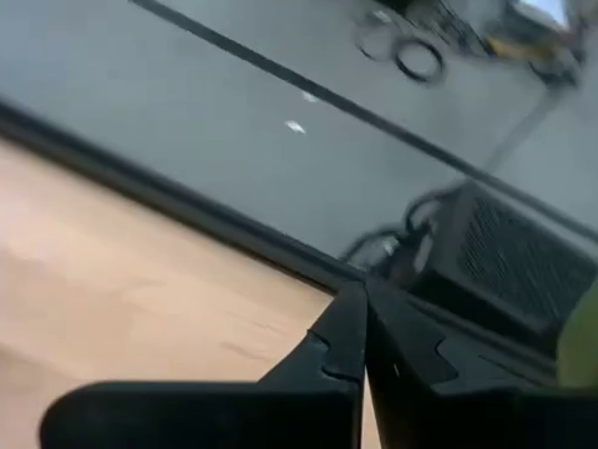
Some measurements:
Is it the case that pixel [137, 137] lies farther from the camera than pixel [566, 71]? Return JSON. -> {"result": false}
How far from the camera would you say pixel [239, 311] is, in meters? Roughly is fine. Return JSON. -> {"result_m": 0.3}
Depth-wise, pixel [280, 75] or pixel [295, 173]: which comes first? Return JSON. -> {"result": "pixel [295, 173]"}
what depth is pixel [422, 46] at
Give it in meters. Roughly is fine. Return JSON. -> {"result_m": 2.1}
